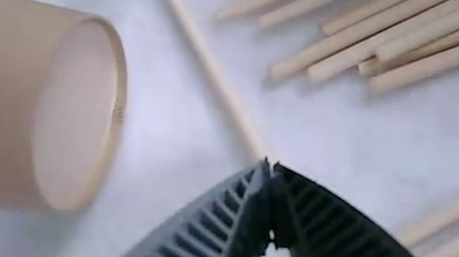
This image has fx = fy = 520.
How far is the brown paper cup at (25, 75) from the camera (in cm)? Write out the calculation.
Physical span: about 5.0 cm
Edge pixels: (20, 206), (28, 0)
Span in the image = sqrt((28 - 20)^2 + (206 - 0)^2) = 206 px
Depth = focal length * physical span / span in the image = 520 * 5.0 / 206 = 12.6 cm
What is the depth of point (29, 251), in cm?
15.9
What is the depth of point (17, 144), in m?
0.115
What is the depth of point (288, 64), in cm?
16.4
